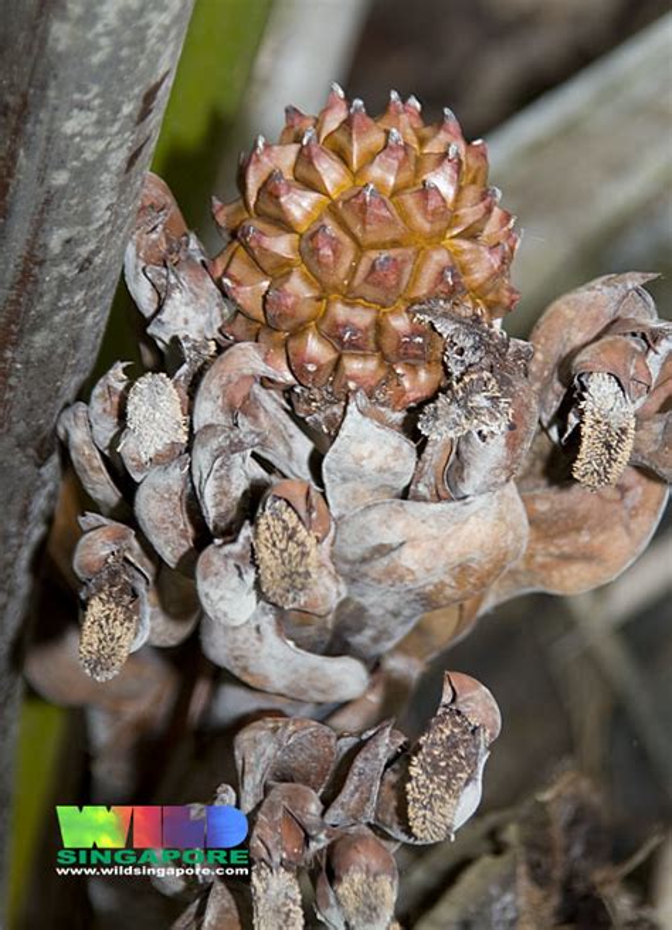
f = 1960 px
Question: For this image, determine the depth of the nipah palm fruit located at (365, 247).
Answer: Roughly 53.9 cm

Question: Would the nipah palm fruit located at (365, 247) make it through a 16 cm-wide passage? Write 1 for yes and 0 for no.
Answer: 1

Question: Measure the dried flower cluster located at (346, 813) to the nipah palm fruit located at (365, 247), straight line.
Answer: Roughly 15.6 cm

